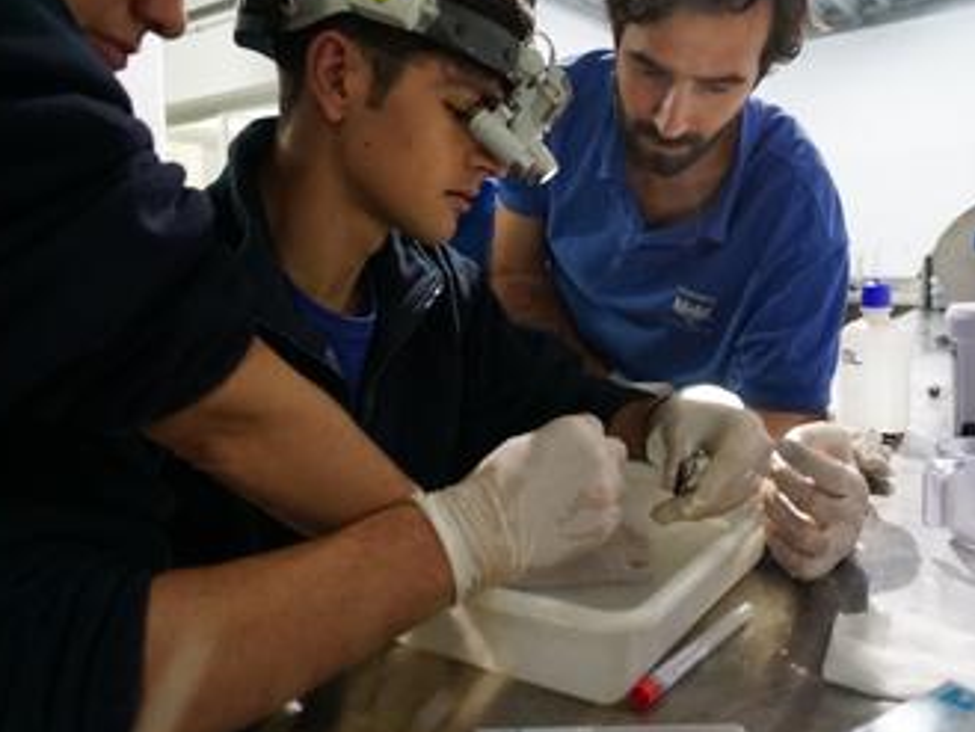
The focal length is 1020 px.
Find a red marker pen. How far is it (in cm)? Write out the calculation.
Location: (689, 659)
Endpoints: (629, 703), (751, 606)
Size in pixels = √((751 - 629)² + (703 - 606)²) = 156 px
Actual size ≈ 10.3 cm
Depth = focal length × actual size / size in pixels = 1020 × 10.3 / 156 = 67.3 cm
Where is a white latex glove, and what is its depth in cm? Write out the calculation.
Location: (528, 505)
Endpoints: (446, 552), (623, 448)
Size in pixels = √((623 - 446)² + (552 - 448)²) = 205 px
Actual size ≈ 15.0 cm
Depth = focal length × actual size / size in pixels = 1020 × 15.0 / 205 = 74.6 cm
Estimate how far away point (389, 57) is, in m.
0.968
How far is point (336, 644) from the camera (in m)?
0.618
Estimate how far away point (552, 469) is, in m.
0.762
